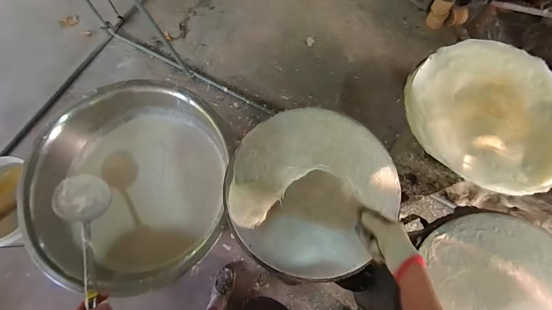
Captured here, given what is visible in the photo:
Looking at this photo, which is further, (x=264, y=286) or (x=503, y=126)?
(x=264, y=286)

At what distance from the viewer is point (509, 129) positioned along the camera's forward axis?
2.239 feet

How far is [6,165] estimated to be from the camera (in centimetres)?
88.9

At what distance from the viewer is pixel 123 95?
0.83m

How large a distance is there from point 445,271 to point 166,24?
2.10m

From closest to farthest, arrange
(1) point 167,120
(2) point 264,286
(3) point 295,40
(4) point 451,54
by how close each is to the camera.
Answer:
(4) point 451,54, (1) point 167,120, (2) point 264,286, (3) point 295,40

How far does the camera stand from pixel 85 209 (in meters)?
0.59

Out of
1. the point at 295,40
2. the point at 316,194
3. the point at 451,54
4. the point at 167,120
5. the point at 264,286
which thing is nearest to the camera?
the point at 316,194

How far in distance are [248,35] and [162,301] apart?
1586 millimetres

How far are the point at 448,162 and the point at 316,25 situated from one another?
59.35 inches

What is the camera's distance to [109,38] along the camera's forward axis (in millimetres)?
1788

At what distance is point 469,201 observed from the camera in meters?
1.42

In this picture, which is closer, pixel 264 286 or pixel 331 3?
pixel 264 286

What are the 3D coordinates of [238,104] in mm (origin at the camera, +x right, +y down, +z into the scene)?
(-212, -286, 1621)

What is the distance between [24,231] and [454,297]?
99.4 centimetres

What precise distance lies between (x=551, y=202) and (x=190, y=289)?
5.131 feet

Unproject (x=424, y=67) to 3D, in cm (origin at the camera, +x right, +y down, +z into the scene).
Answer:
(37.4, -22.0, 71.6)

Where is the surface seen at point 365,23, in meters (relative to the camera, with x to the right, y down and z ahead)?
(0.585, -0.869, 1.871)

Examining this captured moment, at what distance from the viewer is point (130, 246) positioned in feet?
2.69

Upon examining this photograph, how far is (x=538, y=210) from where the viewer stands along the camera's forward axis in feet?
3.71

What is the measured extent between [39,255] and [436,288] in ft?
2.93

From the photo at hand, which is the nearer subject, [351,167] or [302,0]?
[351,167]

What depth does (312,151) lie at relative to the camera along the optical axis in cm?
67.3
